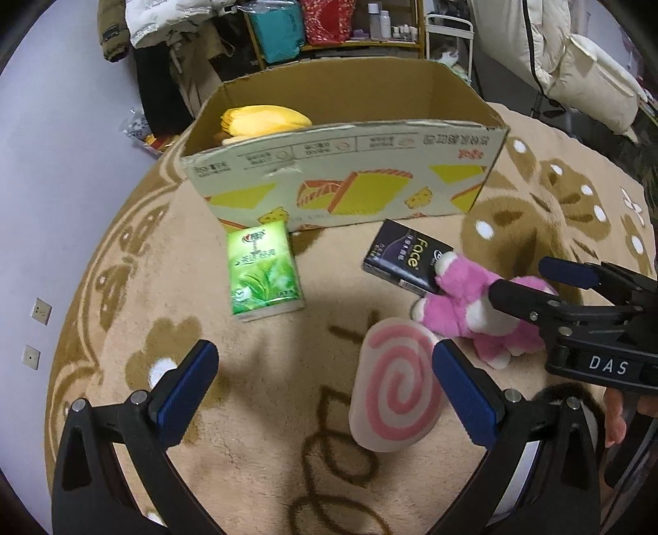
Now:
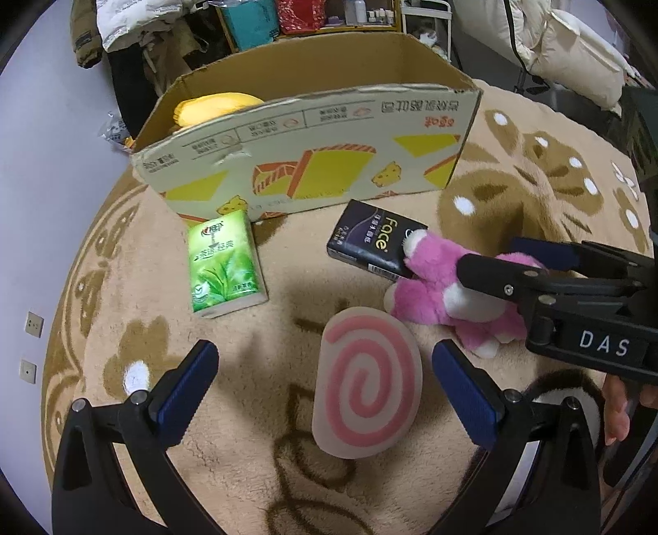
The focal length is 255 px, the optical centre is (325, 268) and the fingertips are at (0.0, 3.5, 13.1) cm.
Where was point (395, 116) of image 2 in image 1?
[434, 147]
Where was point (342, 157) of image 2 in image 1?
[383, 179]
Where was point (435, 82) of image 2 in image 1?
[471, 118]
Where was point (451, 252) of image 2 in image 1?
[477, 273]
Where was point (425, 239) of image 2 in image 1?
[456, 261]
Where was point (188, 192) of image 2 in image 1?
[233, 199]
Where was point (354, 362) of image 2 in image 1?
[392, 366]
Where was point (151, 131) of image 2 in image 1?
[197, 135]
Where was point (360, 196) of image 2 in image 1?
[392, 215]
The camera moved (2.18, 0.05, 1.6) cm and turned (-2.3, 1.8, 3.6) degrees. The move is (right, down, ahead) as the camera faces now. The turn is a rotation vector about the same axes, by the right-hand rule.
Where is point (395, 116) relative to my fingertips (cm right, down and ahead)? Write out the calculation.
In image 1: (434, 147)
Lens distortion: too large to triangulate
Depth by eye: about 13.6 cm
Right of the camera: about 4.5 cm
Down from the camera: about -9.7 cm
From the fingertips = (right, down, depth) - fingertips = (4.5, -9.7, 13.6) - (0.0, 3.5, 13.1) = (4.5, -13.2, 0.5) cm
If I closed now, would that point be between the fingertips? no
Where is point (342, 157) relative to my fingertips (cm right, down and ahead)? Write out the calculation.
In image 1: (383, 179)
Lens distortion: too large to triangulate
Depth by eye: about 16.6 cm
Right of the camera: about 1.2 cm
Down from the camera: about -7.8 cm
From the fingertips = (right, down, depth) - fingertips = (1.2, -7.8, 16.6) - (0.0, 3.5, 13.1) = (1.2, -11.3, 3.5) cm
If I closed now, would that point be between the fingertips? no
